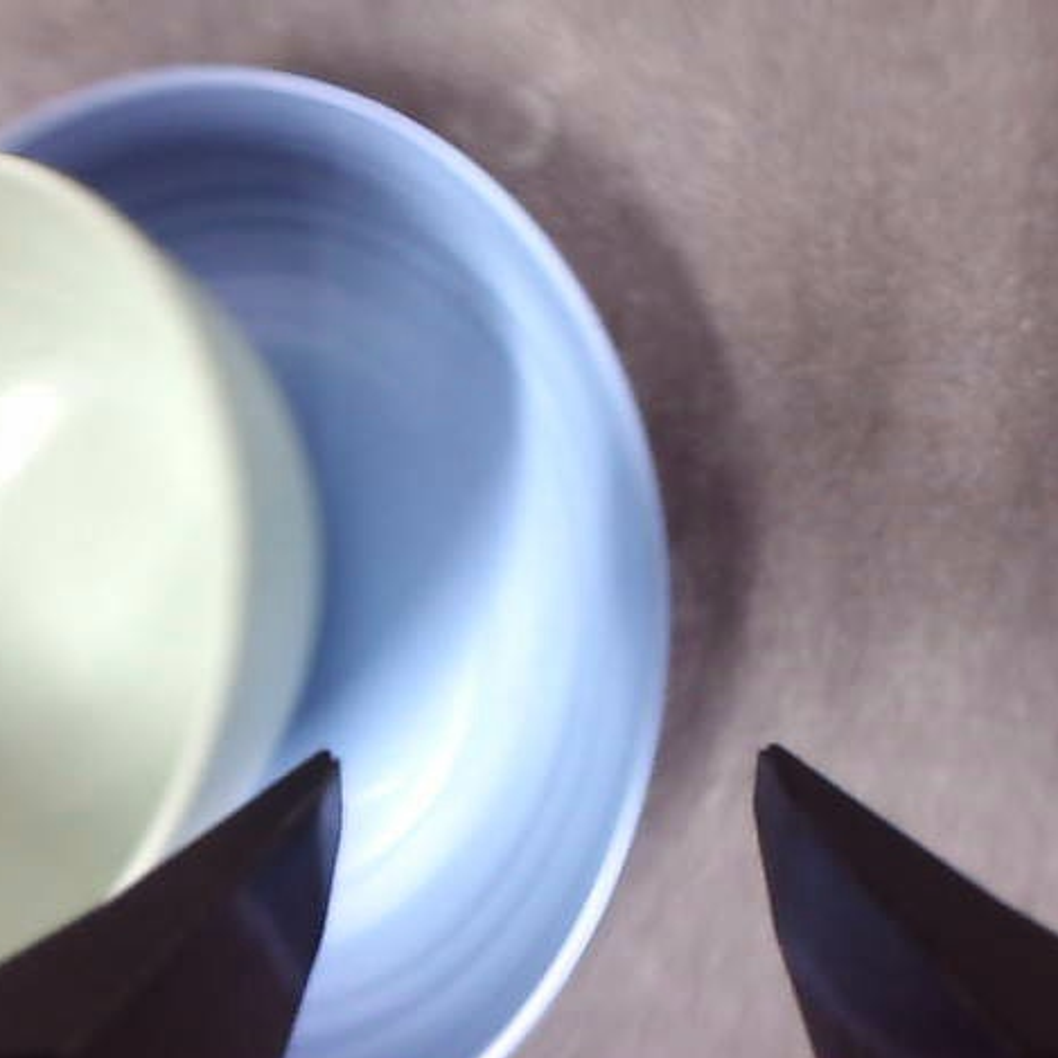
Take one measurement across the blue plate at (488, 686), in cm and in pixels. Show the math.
Real span ≈ 16.8 cm
Opposite edges: (252, 71), (543, 1008)
Apparent span = √((543 - 252)² + (1008 - 71)²) = 981 px
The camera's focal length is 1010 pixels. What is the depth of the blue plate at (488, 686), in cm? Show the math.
Depth = focal length · real span / apparent span = 1010 · 16.8 / 981 = 17.3 cm
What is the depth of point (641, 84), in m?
0.187
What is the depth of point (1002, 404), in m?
0.164
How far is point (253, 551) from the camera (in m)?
0.160
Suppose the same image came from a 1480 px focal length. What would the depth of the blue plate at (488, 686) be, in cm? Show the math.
Depth = focal length · real span / apparent span = 1480 · 16.8 / 981 = 25.3 cm
